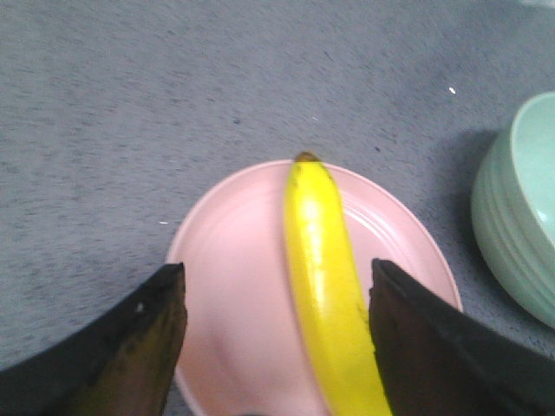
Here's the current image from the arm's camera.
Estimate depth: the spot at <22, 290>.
It's roughly 9.3 in from the lens.
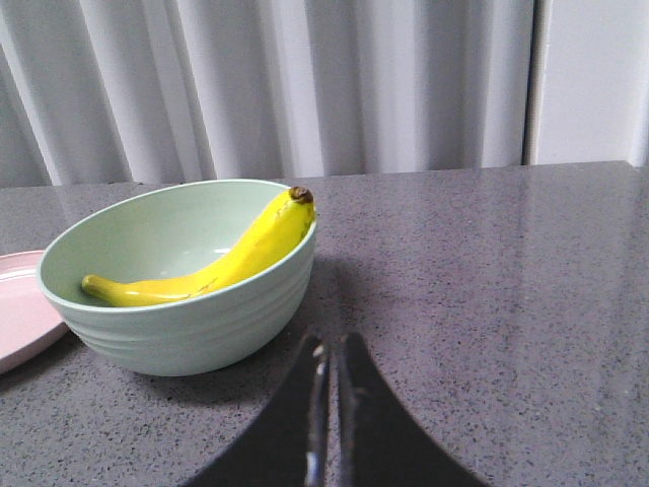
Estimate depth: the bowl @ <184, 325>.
It's roughly 11.3 in from the lens.
